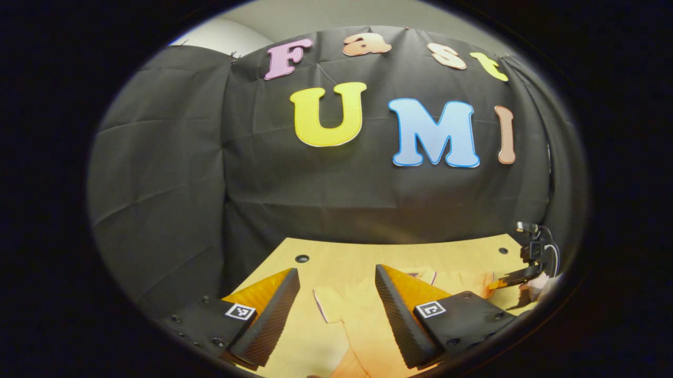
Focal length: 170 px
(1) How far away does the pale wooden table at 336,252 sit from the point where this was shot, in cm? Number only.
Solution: 66.5
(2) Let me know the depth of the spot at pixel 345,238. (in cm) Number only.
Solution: 75.3
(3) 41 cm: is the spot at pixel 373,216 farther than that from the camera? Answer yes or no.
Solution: yes
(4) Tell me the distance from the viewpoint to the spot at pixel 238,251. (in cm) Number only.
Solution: 90.0
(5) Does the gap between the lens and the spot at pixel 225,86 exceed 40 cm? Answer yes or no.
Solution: yes
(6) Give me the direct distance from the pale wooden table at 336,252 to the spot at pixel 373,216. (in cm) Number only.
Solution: 23.7
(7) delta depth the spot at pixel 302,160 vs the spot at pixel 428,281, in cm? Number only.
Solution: 35.1
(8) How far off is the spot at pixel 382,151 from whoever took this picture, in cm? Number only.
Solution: 69.1
